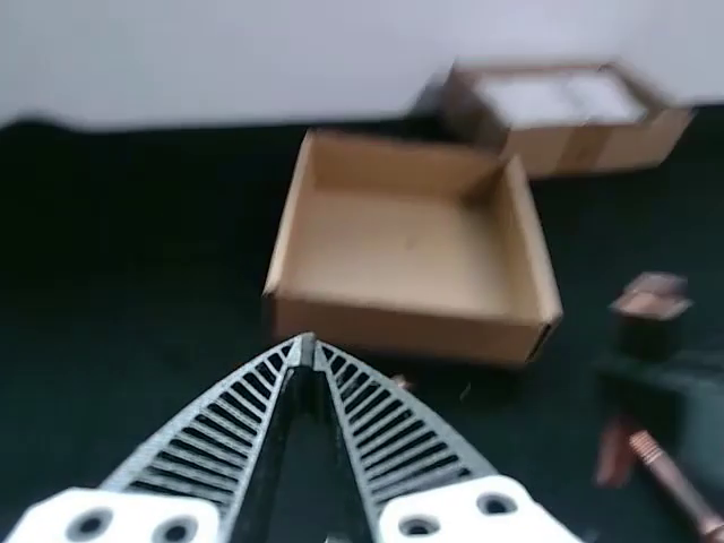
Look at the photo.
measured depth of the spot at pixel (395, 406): 10.4 cm.
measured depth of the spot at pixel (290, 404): 11.6 cm.
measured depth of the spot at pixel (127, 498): 7.2 cm.
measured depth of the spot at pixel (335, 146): 45.0 cm.
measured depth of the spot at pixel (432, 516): 7.2 cm.
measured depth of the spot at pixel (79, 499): 7.2 cm.
